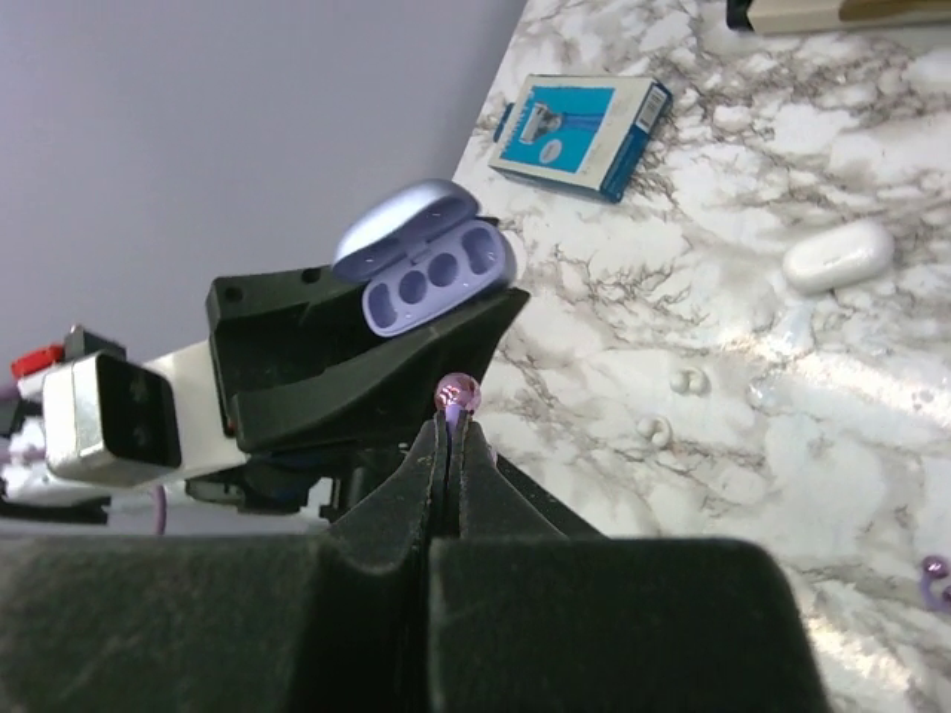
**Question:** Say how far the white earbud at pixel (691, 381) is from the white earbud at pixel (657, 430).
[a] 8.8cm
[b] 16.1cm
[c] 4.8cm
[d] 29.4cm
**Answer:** [c] 4.8cm

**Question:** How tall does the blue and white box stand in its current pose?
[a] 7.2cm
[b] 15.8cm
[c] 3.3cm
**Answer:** [c] 3.3cm

